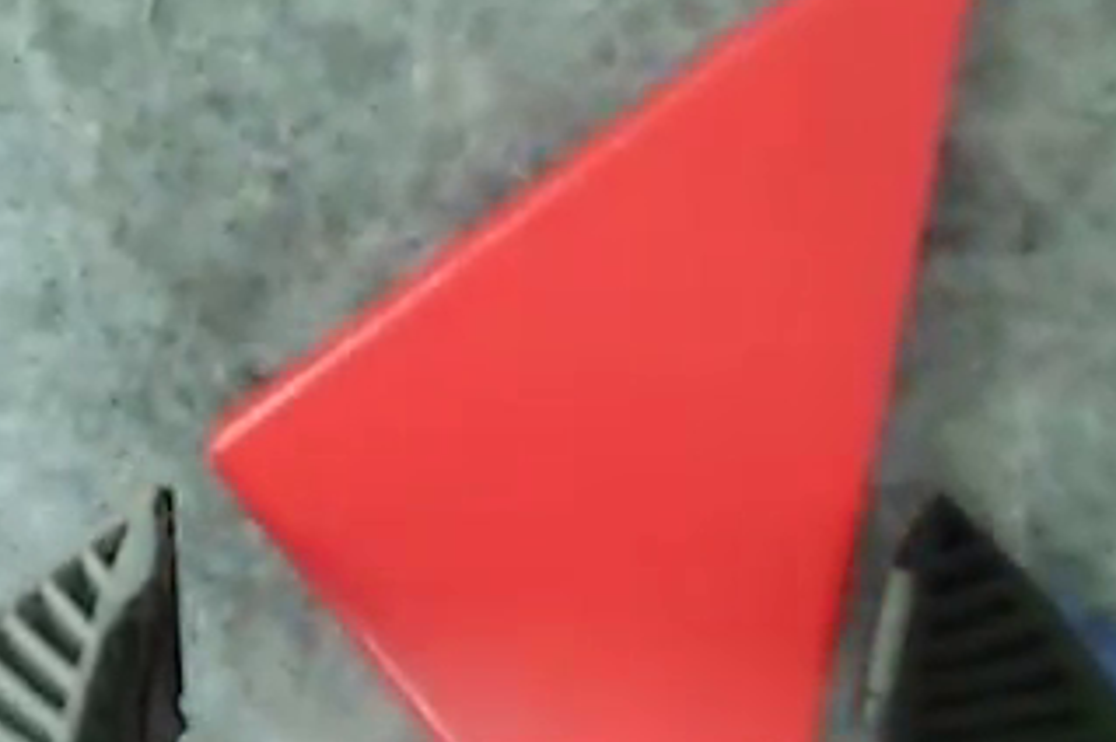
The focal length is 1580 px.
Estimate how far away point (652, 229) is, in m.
0.110
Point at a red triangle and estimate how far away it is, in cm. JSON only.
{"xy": [571, 474], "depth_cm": 11.4}
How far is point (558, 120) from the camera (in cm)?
11.9
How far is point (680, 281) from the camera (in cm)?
11.1
